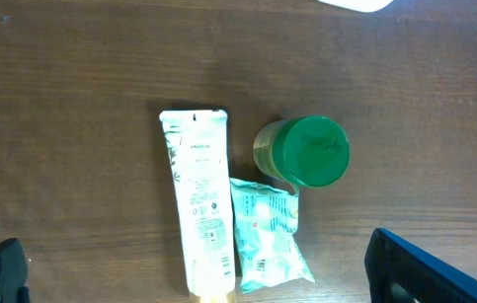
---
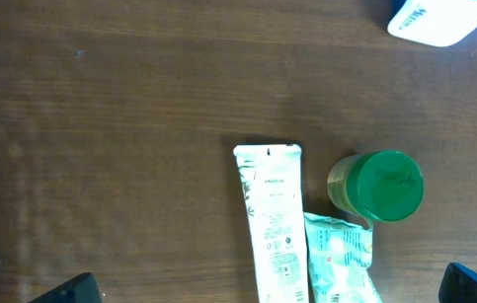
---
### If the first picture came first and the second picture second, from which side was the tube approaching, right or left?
left

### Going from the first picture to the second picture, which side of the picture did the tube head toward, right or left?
right

